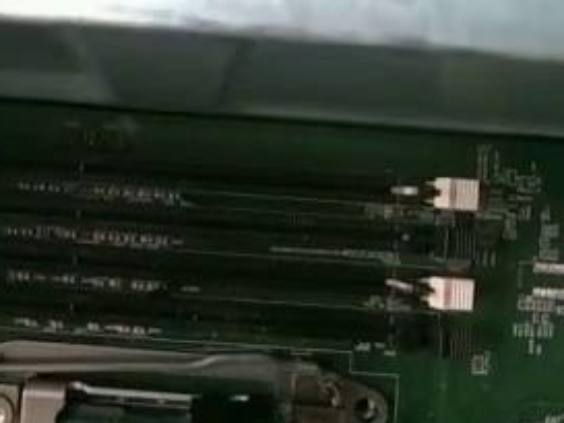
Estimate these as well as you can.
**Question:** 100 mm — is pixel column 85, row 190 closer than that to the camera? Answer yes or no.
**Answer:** no

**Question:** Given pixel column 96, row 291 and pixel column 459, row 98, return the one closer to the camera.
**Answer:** pixel column 459, row 98

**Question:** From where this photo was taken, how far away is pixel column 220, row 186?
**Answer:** 185 mm

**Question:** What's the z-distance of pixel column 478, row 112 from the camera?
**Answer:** 177 mm

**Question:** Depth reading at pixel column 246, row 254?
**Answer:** 186 mm

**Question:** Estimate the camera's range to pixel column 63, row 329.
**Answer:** 182 mm

